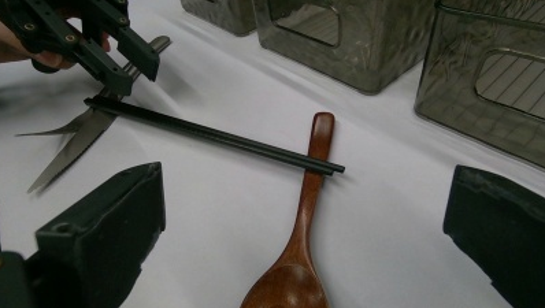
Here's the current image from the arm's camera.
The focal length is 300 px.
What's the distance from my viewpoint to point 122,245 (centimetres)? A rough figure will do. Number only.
7

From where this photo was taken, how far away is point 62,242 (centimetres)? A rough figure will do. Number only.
5

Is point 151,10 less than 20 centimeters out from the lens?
no

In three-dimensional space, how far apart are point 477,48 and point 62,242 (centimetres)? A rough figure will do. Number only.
20

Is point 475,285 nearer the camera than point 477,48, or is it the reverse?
point 475,285

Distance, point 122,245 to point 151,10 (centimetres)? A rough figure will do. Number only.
48

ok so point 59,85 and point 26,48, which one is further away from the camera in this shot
point 59,85

